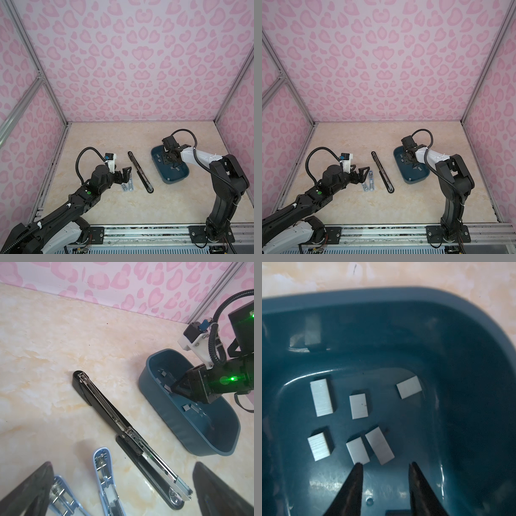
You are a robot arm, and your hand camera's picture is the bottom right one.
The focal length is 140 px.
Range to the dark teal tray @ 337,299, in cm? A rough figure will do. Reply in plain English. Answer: The distance from the camera to the dark teal tray @ 337,299 is 5cm.
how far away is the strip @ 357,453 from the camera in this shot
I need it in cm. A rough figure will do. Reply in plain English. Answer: The camera sees the strip @ 357,453 at a depth of 11cm.
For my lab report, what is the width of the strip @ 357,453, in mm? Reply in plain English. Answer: The real width of the strip @ 357,453 is roughly 13mm.
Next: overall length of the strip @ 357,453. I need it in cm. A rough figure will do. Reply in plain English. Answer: Tip to tip, the strip @ 357,453 measures about 2cm.
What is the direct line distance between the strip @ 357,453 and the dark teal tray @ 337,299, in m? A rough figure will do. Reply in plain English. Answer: The direct distance between the strip @ 357,453 and the dark teal tray @ 337,299 works out to 0.10m.
